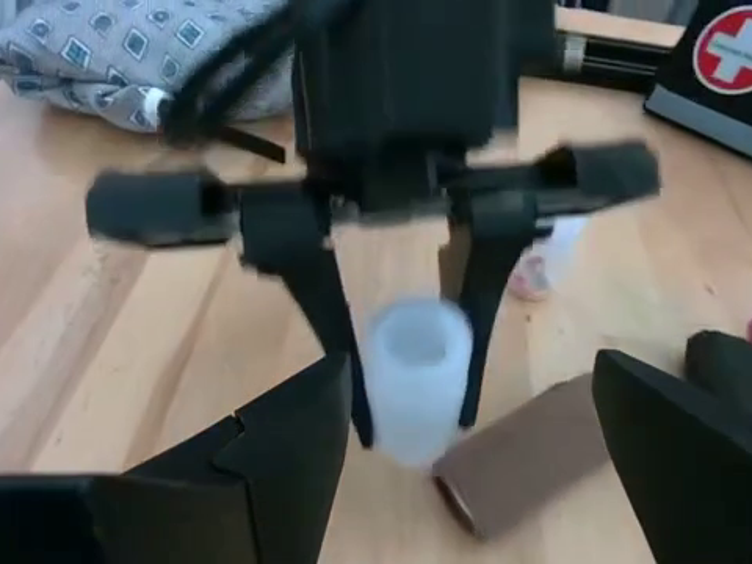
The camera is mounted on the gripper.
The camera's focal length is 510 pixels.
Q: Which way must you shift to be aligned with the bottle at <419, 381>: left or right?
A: Left
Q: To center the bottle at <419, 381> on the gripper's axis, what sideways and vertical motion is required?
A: Left by 1.2 centimetres; down by 2.1 centimetres
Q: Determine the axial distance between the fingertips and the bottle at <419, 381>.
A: 3.0 centimetres
